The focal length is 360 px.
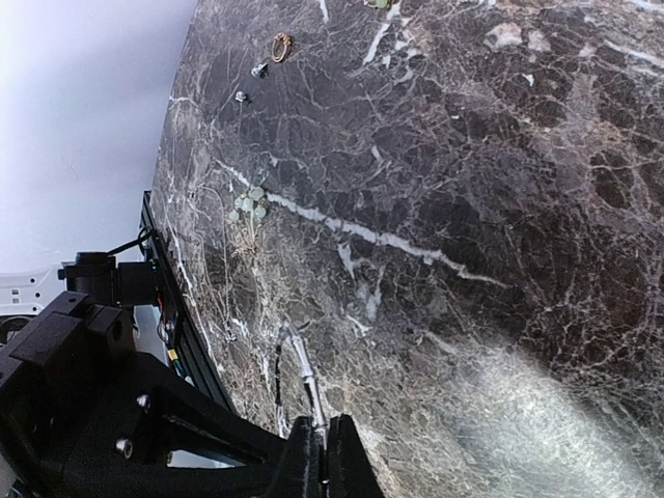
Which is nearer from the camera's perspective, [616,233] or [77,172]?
[616,233]

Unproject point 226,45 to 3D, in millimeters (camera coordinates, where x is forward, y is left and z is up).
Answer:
(316, 98, 211)

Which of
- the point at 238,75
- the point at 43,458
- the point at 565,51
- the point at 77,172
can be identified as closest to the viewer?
the point at 43,458

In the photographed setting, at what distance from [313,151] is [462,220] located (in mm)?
105

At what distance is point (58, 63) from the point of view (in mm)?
385

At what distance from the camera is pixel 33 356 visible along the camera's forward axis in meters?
0.077

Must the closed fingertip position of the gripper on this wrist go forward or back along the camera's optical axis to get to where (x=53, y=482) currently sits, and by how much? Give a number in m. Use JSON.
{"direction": "back", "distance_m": 0.024}

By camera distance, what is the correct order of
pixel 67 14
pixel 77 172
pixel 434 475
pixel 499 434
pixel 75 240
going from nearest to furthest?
1. pixel 499 434
2. pixel 434 475
3. pixel 67 14
4. pixel 77 172
5. pixel 75 240

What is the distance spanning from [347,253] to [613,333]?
0.428 feet

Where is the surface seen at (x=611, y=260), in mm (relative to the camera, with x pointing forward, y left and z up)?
(88, -93, -4)

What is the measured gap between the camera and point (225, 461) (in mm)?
124

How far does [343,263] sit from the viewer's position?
0.187m

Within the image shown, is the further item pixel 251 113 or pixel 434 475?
pixel 251 113

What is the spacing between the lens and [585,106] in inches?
3.57

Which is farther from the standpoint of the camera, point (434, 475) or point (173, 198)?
point (173, 198)

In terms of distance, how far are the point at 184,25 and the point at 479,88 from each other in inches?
19.99

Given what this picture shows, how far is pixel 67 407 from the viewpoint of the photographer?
86 mm

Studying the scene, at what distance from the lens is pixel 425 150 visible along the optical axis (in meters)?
0.145

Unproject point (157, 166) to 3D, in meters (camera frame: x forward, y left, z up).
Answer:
(0.518, 0.265, 0.133)

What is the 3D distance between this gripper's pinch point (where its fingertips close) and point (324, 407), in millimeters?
116

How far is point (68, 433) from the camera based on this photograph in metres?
0.082

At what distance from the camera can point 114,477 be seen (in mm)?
76

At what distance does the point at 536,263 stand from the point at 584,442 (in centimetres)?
6.9

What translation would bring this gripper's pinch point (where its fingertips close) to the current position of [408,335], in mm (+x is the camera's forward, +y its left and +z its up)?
(61, -38, 13)

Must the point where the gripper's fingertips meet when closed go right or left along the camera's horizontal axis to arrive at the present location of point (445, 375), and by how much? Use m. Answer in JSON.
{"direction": "right", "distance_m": 0.052}

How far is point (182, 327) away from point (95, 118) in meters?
0.364

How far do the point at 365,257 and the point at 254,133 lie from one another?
0.147m
